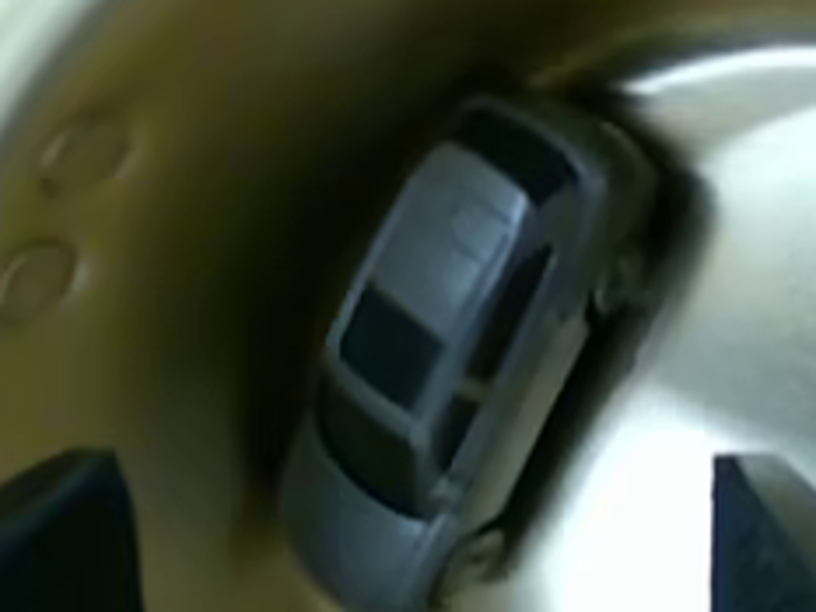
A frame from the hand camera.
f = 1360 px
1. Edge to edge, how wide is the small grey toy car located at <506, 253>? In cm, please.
2.8 centimeters
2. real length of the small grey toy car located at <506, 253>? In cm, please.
6.5 centimeters
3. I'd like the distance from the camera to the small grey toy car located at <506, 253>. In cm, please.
15.0 centimeters
